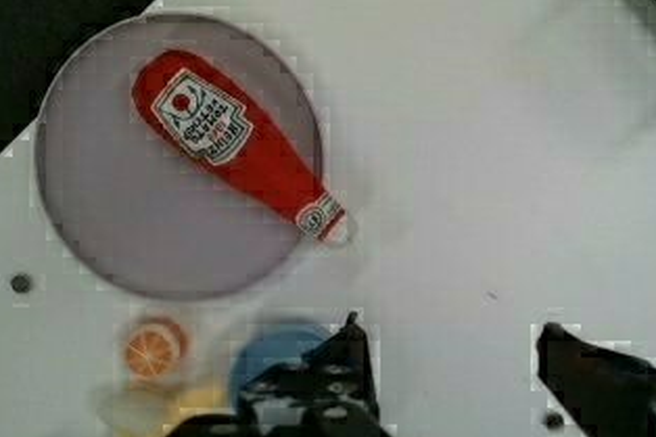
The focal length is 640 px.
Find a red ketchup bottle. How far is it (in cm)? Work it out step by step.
Location: (193, 105)
Opposite edges: (144, 67), (352, 233)
Span in pixels = sqrt((352 - 144)**2 + (233 - 67)**2) = 266 px
Real span ~ 21.6 cm
Distance = focal length * real span / span in pixels = 640 * 21.6 / 266 = 52.0 cm
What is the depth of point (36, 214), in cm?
55.2
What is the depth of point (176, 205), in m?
0.556
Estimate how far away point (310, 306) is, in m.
0.562
